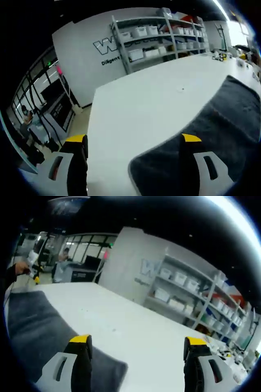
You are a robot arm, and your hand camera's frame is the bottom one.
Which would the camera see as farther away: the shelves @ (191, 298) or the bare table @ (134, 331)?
the shelves
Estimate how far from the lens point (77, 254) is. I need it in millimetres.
3441 millimetres
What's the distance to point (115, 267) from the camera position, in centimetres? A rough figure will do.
260 centimetres
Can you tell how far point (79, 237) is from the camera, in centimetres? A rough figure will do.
328 centimetres
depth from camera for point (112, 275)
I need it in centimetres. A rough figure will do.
265 centimetres
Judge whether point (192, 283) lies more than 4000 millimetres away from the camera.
no
